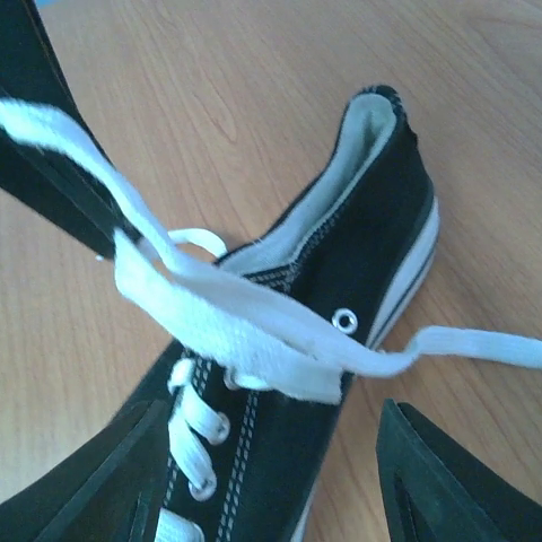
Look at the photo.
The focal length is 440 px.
Query: If a robot used the shoe at (260, 426)'s position as its estimate of where the white sole at (410, 276) is, which way would that estimate be off in the image, left or right?
Result: left
Query: Knock the shoe at (260, 426) into the white sole at (410, 276): which way does the white sole at (410, 276) go on camera, left or right?
Result: right
Query: Measuring distance in pixels from the image's bottom edge, which of the metal eyelet at (346, 321) or the shoe at (260, 426) is closer?
Result: the shoe
